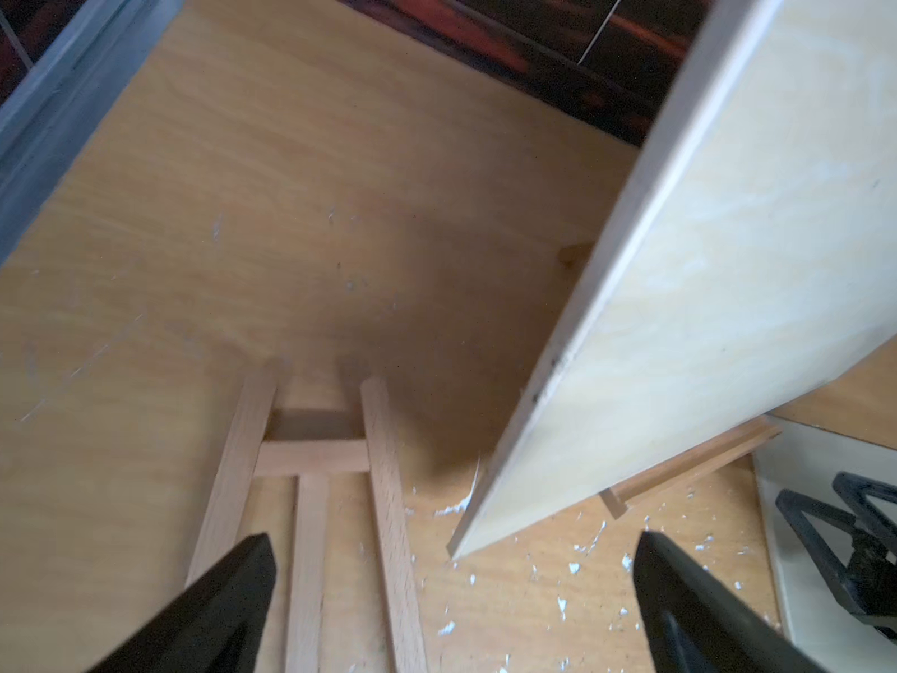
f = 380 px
Prompt: Along the approach vector, what's the offset from the TCP to the pale board at 787,234, in cm?
Response: 4.1

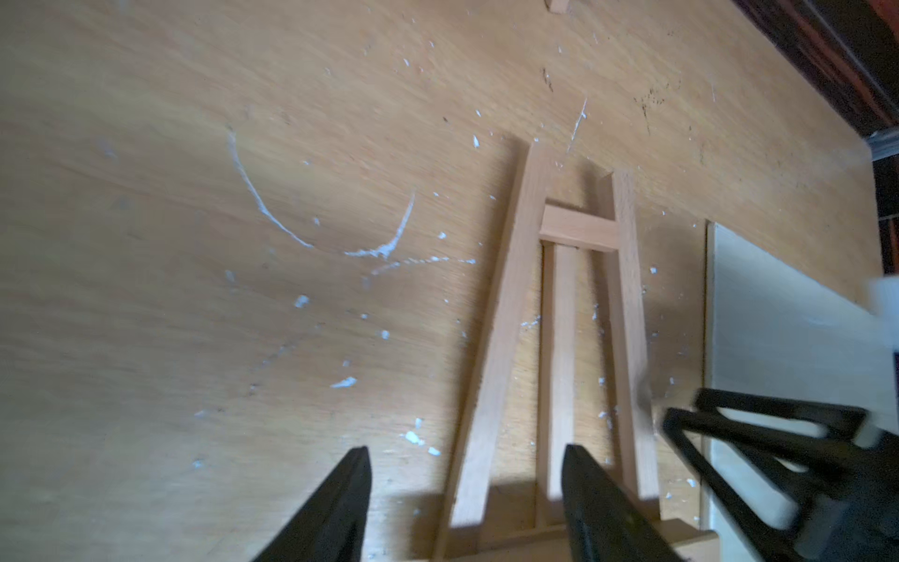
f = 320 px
Prompt: Along the approach vector, what's the offset from the TCP to the pale wooden A-frame easel, in cm?
Response: 15.3

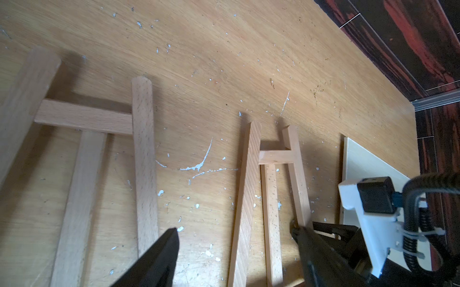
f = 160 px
Prompt: Along the approach vector, what's the offset from the TCP to the light wooden base strip at 71,253, in cm?
Response: 2.1

